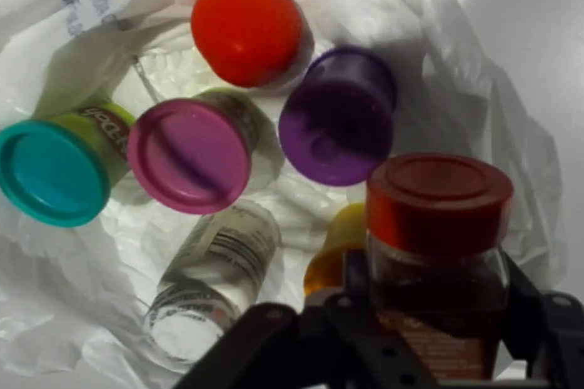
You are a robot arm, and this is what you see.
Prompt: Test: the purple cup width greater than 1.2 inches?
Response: Yes

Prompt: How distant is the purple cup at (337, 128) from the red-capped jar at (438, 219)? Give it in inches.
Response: 2.7 inches

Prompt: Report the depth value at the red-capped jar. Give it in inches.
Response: 4.9 inches

